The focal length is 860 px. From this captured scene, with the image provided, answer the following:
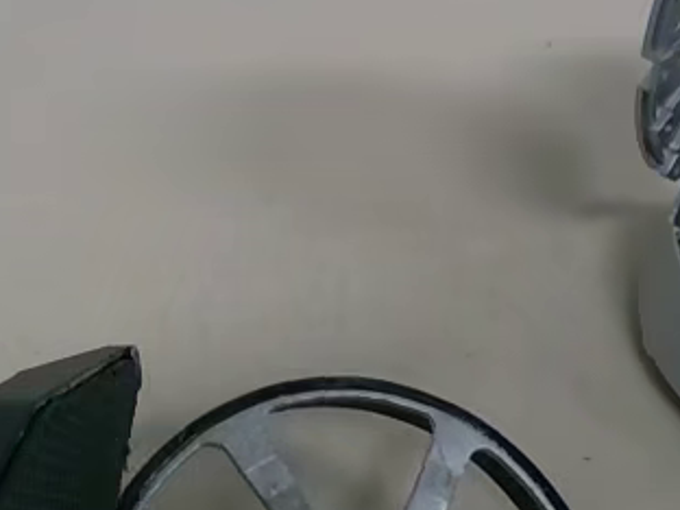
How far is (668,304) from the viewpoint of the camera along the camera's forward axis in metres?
0.19

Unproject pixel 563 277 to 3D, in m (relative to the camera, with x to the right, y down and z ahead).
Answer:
(0.057, 0.006, 0.219)

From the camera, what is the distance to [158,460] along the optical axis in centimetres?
13.2

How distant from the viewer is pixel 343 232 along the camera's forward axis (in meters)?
0.22

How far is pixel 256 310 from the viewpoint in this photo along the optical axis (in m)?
0.20

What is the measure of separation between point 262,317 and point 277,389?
55mm

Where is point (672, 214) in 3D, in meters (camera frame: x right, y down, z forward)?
(0.079, -0.009, 0.203)

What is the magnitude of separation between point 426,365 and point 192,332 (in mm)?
53

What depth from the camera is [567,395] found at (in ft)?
0.63

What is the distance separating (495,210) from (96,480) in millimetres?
164

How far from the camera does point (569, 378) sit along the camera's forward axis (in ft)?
0.64

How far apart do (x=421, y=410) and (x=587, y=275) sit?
0.09m

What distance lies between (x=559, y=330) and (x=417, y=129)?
0.262 ft

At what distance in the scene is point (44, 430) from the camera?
0.07 meters

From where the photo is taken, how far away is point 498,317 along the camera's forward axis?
206 millimetres

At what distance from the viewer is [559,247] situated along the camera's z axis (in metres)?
0.23

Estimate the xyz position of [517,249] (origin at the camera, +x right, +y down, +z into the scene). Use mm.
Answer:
(47, -1, 224)
